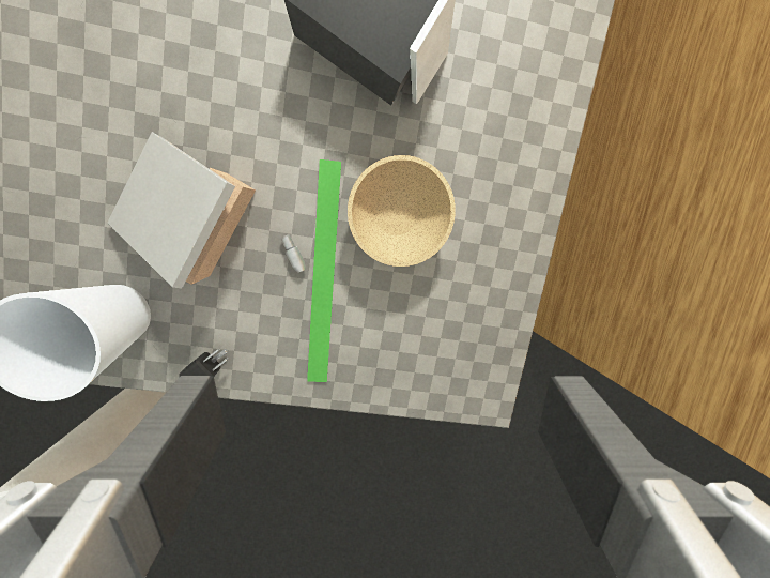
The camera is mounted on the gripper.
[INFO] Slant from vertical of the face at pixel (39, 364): 7°
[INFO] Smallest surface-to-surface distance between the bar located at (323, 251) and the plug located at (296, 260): 0.3 inches
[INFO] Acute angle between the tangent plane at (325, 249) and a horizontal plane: 0°
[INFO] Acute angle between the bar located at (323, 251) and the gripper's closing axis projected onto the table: 85°
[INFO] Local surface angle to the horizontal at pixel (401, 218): 0°
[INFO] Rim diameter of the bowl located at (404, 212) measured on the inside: 3.7 inches
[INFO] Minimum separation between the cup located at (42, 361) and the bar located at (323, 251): 6.3 inches
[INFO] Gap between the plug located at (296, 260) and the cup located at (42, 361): 5.8 inches
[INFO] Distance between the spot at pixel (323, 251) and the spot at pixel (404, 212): 3.6 inches
